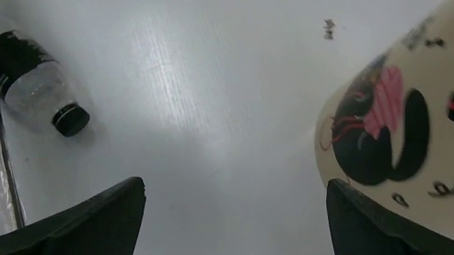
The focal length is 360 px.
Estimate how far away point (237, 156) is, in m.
0.398
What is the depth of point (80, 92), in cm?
38.2
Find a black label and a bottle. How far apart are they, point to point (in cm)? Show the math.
Black label: pixel (9, 55), depth ≈ 32.3 cm
Bottle: pixel (21, 74), depth ≈ 32.6 cm
Gap across the image ≈ 1.8 cm
Depth gap = 32.6 - 32.3 = 0.3 cm
Distance = √(gap across the image² + depth gap²) = √(1.8² + 0.3²) = 1.8 cm
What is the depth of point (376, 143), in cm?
29.8
